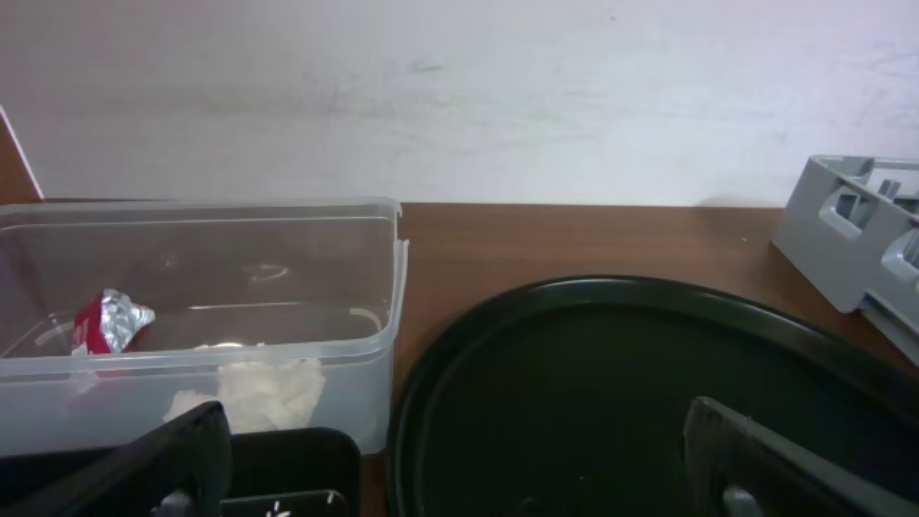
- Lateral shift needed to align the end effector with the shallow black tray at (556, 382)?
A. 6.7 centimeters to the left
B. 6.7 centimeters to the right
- B
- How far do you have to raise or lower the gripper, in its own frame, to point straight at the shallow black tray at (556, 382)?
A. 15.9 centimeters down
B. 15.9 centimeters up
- A
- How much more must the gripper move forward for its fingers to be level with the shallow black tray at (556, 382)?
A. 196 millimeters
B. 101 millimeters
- A
